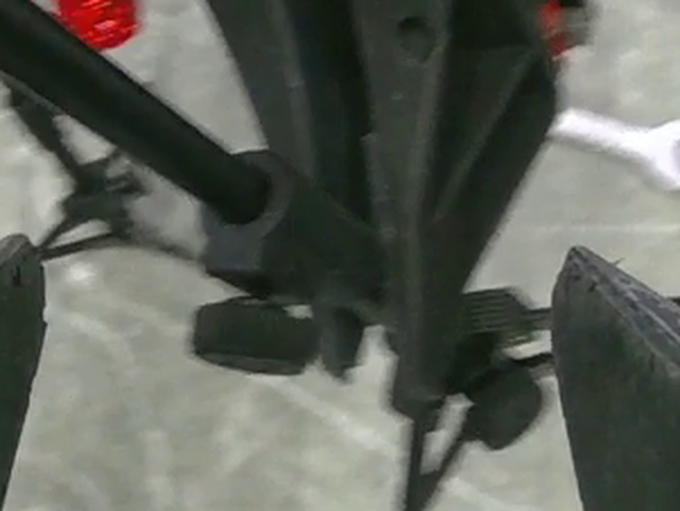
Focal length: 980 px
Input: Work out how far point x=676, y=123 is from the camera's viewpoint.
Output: Roughly 57.6 cm.
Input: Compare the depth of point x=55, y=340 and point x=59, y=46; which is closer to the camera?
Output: Point x=59, y=46, it seems.
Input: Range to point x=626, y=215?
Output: Roughly 55.9 cm.
